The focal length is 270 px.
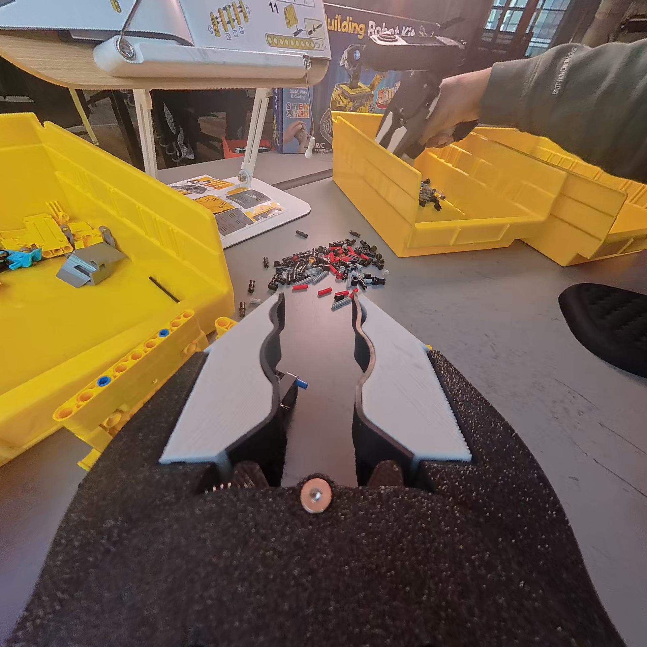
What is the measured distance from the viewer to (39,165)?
0.284 metres

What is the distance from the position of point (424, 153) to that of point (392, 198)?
29.1 cm

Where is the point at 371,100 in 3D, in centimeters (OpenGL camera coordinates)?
(10.2, 47.5, -57.9)

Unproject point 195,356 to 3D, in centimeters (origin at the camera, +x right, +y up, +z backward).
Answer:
(-4.3, -1.1, -9.2)

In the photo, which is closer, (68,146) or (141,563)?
(141,563)

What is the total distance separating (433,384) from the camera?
0.269 ft

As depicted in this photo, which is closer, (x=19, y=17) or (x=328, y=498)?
(x=328, y=498)

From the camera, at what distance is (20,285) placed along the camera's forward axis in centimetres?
24.2

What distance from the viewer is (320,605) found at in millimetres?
40

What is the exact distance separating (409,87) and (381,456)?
0.489 meters

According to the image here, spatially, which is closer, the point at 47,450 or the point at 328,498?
the point at 328,498

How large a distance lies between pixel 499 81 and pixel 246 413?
0.495 metres

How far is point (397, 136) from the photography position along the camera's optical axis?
1.331 ft

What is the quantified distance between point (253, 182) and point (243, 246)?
18.8cm

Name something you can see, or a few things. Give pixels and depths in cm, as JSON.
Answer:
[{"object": "yellow bin", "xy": [374, 175], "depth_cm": 35.6}, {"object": "grey table", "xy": [472, 350], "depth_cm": 25.3}]

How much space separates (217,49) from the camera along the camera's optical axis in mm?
231

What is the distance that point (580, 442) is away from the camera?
0.200 meters

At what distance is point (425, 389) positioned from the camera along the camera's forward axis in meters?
0.080
